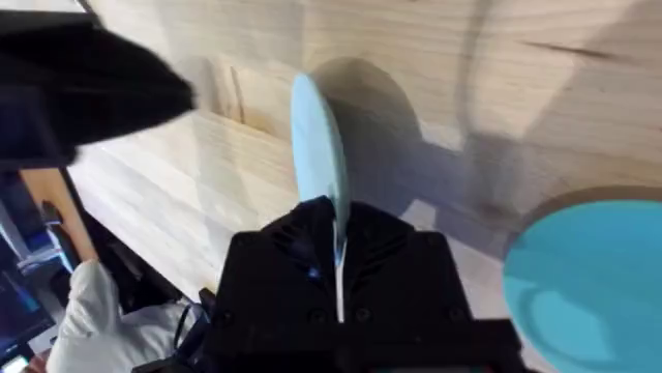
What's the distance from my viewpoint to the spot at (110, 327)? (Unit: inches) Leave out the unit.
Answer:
47
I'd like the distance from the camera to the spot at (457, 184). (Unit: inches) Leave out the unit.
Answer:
8
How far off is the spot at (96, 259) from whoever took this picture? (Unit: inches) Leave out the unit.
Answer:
51
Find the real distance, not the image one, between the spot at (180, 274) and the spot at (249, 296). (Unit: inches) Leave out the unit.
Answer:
20
